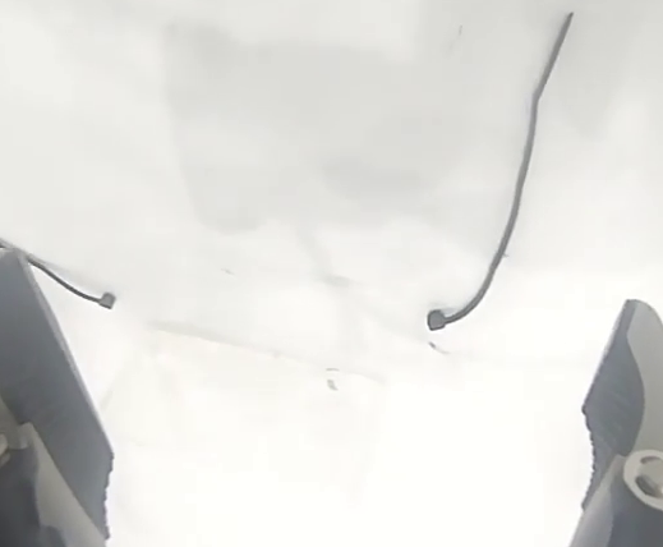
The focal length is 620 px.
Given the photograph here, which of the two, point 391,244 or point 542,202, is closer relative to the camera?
point 542,202

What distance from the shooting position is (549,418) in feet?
0.68

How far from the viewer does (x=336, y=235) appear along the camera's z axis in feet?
0.56

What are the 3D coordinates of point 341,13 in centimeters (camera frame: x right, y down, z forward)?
(0.2, -5.4, 12.8)

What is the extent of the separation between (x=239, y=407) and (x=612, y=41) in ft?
0.61

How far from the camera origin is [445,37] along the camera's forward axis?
0.414ft

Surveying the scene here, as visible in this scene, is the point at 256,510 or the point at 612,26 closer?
the point at 612,26

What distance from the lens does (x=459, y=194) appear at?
0.15 m

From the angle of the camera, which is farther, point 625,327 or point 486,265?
point 486,265

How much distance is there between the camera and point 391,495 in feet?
0.89

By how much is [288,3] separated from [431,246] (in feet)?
0.23

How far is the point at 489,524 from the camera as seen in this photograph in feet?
0.88

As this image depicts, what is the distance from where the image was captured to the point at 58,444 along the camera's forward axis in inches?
3.45

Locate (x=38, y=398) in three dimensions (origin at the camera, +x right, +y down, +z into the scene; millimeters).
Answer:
(-44, 19, 92)

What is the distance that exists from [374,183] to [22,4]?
0.09 metres

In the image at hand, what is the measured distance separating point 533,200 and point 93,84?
113mm

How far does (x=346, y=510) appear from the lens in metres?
0.29
